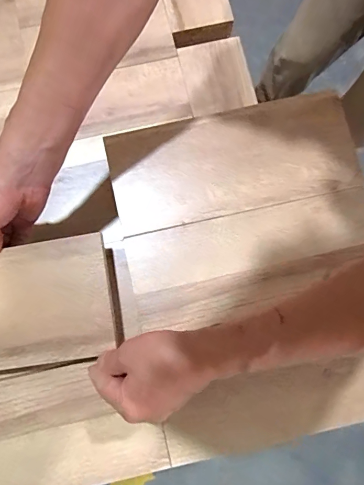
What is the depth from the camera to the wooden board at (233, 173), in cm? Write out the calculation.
Opposite edges: (112, 188), (350, 135)
Real size parallel to the image plane ~ 30.0 cm
Apparent size = sqrt((350 - 112)**2 + (188 - 135)**2) = 244 px
Focal length ~ 360 px
Depth = focal length * real size / apparent size = 360 * 30.0 / 244 = 44.3 cm
